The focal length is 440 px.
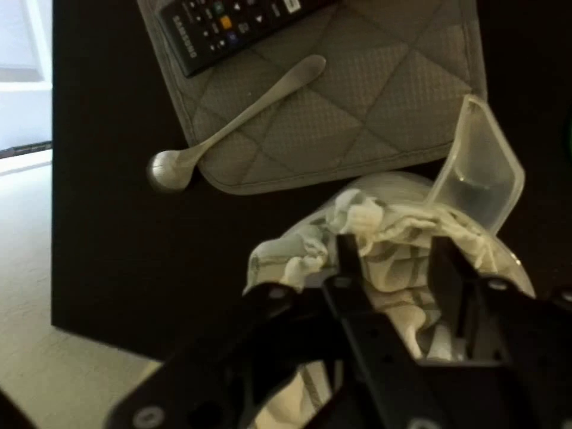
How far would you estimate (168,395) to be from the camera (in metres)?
0.084

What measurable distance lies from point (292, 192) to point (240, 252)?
0.223 ft

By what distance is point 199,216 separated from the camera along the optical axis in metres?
0.349

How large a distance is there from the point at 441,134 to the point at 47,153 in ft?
2.714

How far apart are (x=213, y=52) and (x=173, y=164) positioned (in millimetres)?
94

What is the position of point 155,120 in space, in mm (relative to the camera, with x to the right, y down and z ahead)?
(-97, -70, 333)

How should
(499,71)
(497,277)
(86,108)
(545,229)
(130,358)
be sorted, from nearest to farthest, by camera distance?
(497,277) < (499,71) < (545,229) < (86,108) < (130,358)

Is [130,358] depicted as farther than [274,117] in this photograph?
Yes

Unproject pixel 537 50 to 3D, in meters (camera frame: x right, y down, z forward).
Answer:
(0.153, -0.100, 0.258)

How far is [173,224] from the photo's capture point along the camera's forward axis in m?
0.358

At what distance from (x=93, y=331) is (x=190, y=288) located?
11.8 cm

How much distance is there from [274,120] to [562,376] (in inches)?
9.73

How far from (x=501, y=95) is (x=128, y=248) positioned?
0.307m

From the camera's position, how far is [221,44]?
26.8cm

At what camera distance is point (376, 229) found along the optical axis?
18.5 cm

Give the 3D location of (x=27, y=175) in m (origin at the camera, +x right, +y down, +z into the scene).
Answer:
(-0.436, -0.066, 0.766)

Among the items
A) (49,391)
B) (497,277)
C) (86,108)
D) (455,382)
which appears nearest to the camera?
(455,382)

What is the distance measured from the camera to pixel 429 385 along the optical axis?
0.257 feet

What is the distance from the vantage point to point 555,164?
274mm

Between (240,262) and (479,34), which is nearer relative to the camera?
(479,34)

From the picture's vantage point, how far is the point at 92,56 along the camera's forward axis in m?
0.332

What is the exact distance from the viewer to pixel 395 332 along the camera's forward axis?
3.75 inches

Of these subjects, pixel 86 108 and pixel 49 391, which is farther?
pixel 49 391
